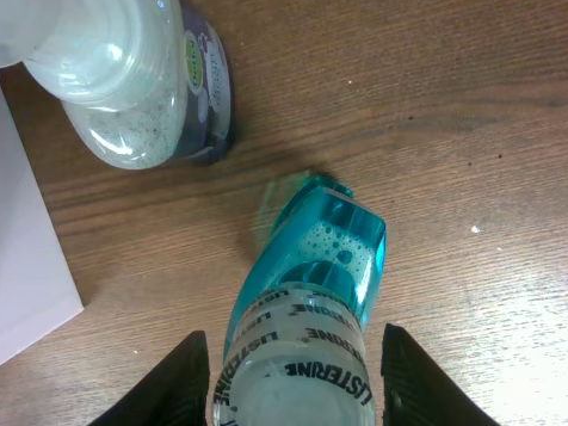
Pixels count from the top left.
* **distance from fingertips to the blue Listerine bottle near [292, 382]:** 2.7cm.
